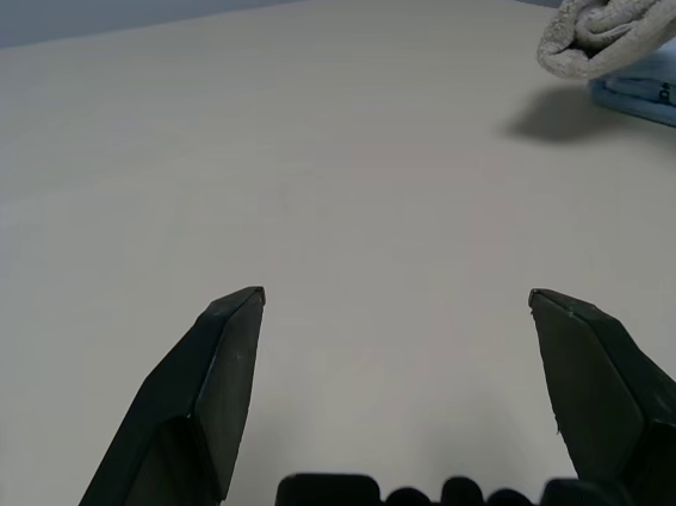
[request] If I'm looking through this camera, how far away is the light blue cloth located at 675,79? [metres]
[reply] 0.388
[request] Range to the point at 535,357? [metres]
[reply] 0.213
[request] Guess how far the point at 106,433 is from the lens. [metres]
[reply] 0.199
[request] How far back from the lens is the point at 308,186? [metres]
[reply] 0.351
[request] What distance separates the point at 434,391 from the camera? [metres]
[reply] 0.205
[request] I'd like the distance from the camera to the point at 29,235. [metres]
[reply] 0.322
[request] Is the point at 456,42 less than 1.4 m from the camera? Yes or no?
[reply] Yes.
[request] what is distance of the point at 280,43 to the camera
[metres]
[reply] 0.684
